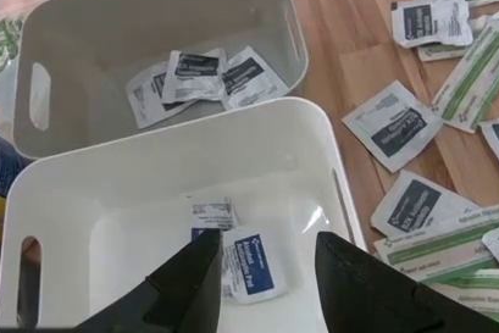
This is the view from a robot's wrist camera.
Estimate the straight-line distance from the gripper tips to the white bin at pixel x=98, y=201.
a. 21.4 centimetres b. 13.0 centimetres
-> a.
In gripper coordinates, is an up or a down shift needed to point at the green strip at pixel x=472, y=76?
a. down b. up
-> b.
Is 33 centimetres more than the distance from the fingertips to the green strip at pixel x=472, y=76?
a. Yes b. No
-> a.
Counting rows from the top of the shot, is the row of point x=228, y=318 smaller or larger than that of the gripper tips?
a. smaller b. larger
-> b.
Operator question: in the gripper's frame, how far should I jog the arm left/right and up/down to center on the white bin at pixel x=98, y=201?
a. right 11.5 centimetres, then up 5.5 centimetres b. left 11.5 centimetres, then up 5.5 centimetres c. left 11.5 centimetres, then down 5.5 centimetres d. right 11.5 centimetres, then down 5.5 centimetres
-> c.
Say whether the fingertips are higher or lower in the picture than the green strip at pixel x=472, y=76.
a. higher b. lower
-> b.
